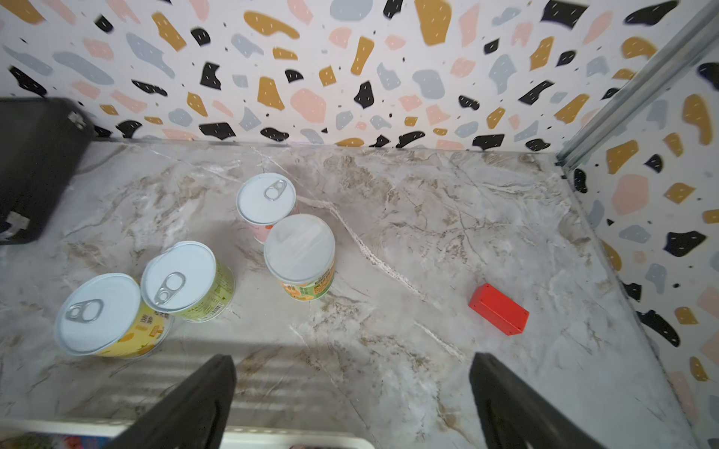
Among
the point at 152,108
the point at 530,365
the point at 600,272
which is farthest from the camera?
the point at 152,108

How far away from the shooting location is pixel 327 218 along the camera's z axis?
0.39 m

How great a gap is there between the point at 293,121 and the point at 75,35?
284 mm

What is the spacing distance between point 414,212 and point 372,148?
14.7 cm

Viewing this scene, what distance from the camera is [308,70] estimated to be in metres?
0.37

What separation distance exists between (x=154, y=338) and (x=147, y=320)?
0.03m

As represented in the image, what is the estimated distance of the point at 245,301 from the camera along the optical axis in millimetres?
324

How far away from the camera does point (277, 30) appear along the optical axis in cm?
32.7

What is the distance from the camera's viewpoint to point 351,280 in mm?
345

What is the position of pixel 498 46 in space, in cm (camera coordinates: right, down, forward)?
(19.9, -22.6, 34.7)

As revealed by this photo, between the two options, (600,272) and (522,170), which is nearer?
(600,272)

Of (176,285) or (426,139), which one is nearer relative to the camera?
(176,285)

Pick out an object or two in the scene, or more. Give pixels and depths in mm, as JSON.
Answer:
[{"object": "small red block", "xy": [498, 309], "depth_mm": 310}]

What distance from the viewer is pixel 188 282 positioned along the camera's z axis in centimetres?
27.3

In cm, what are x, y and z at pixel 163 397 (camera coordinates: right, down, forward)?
(-20.8, 17.7, 27.4)

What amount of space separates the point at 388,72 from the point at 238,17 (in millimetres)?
207

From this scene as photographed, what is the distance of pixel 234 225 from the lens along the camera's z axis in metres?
0.37

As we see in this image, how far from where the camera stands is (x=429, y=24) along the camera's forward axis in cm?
32.4
